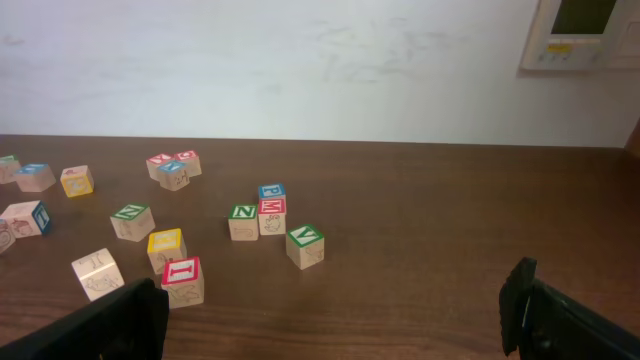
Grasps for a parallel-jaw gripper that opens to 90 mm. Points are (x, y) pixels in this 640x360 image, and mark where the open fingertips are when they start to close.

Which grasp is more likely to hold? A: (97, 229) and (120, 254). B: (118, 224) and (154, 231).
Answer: B

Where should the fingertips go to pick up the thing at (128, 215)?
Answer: [[105, 226], [162, 234]]

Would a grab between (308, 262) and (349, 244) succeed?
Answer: No

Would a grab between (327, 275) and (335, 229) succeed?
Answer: No

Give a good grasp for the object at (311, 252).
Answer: [[283, 261], [325, 243]]

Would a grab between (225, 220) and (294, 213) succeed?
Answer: Yes

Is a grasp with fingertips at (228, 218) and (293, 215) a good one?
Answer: Yes

